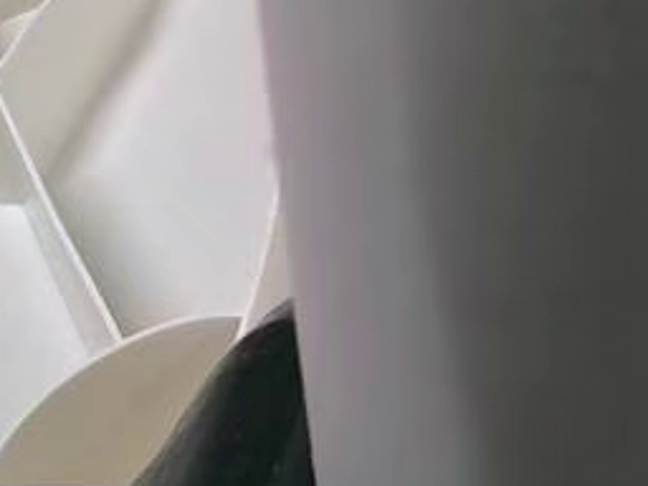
Estimate depth: the spot at 388,89. [centimetres] Roughly is fine.

About 5 centimeters.

What's the range from the camera to the spot at 550,105? [centimetres] Roughly is fine.

About 4 centimeters.

Q: distance between the spot at 224,436 and the spot at 611,82? [centimetres] Roughly is fine.

About 3 centimeters.

